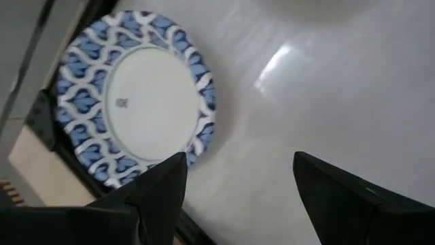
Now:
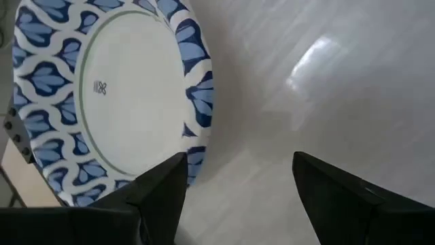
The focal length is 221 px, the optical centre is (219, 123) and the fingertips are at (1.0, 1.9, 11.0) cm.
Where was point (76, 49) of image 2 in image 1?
[103, 77]
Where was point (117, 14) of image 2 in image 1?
[134, 50]
